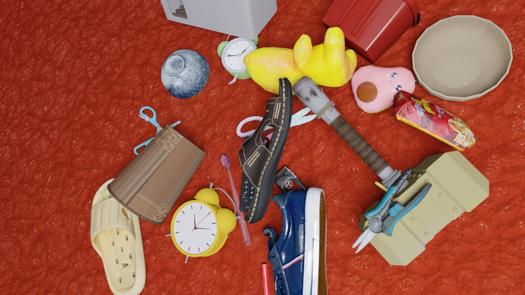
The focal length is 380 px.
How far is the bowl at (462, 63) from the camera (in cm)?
65.8
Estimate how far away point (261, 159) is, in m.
0.63
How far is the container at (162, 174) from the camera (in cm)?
76.1
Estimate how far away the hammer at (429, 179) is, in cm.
62.2
